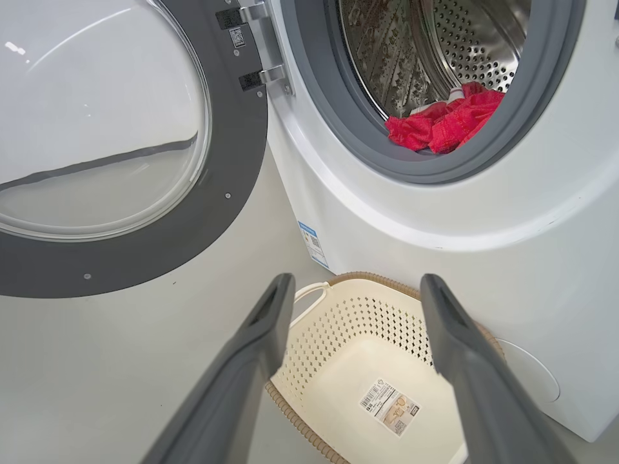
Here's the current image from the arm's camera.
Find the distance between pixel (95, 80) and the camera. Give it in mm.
It's roughly 369 mm from the lens.
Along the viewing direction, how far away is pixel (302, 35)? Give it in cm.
Its depth is about 37.8 cm.
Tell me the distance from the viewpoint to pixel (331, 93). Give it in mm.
410 mm, roughly.
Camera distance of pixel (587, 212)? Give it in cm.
Roughly 19.9 cm.
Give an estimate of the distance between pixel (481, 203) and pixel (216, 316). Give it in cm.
About 56.4 cm apart.
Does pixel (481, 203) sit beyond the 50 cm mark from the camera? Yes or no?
No
